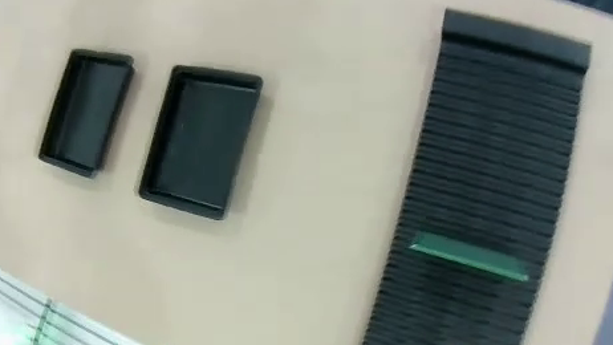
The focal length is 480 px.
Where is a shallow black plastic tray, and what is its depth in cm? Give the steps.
Location: (208, 104)
Endpoints: (179, 209), (219, 70)
Apparent size = √((219 - 179)² + (209 - 70)²) = 145 px
Physical size ≈ 19.1 cm
Distance from the camera = focal length · physical size / apparent size = 480 · 19.1 / 145 = 63.2 cm
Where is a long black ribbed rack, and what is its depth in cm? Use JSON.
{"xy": [494, 150], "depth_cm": 50.0}
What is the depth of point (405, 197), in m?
0.531
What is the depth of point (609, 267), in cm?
47.4
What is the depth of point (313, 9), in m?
0.588
